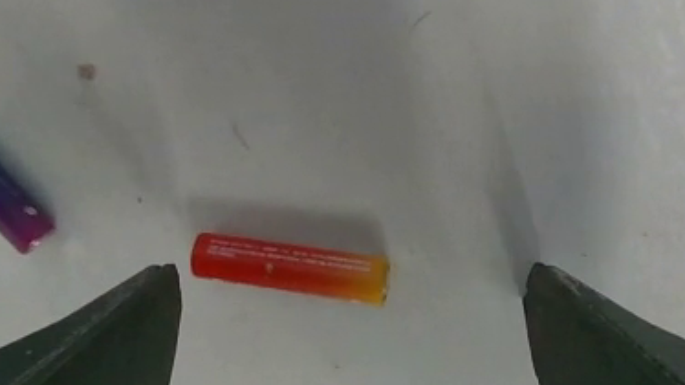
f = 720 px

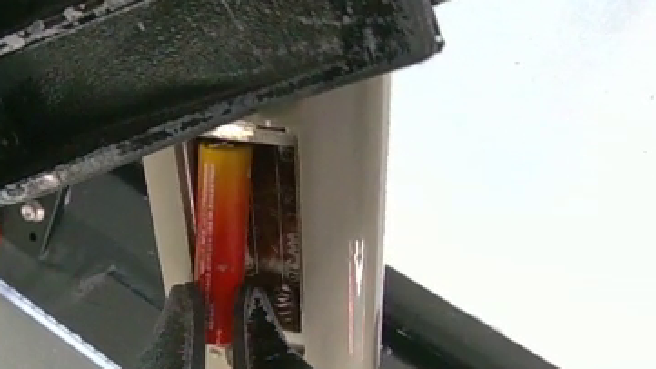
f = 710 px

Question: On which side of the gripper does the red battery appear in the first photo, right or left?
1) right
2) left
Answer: 2) left

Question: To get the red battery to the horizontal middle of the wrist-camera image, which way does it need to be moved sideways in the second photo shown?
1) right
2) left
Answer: 1) right

